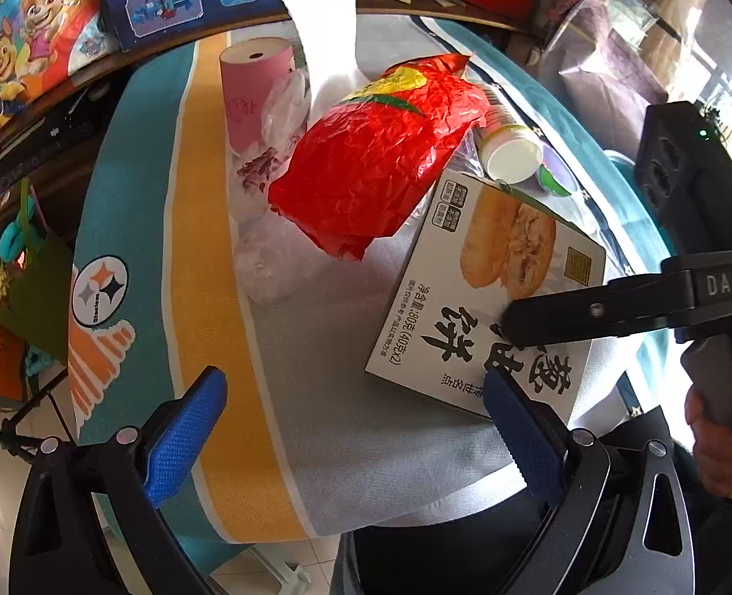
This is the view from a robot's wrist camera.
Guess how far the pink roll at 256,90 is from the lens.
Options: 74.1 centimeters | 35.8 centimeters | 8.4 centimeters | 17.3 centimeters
17.3 centimeters
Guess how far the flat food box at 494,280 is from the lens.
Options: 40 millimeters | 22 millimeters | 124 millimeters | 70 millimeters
124 millimeters
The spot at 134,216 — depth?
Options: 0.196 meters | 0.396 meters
0.196 meters
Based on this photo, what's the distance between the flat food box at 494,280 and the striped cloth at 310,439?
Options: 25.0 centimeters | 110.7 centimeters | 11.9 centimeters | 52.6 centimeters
11.9 centimeters
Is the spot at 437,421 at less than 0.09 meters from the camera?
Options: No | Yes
No
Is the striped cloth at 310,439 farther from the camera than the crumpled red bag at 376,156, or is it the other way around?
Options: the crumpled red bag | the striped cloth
the striped cloth
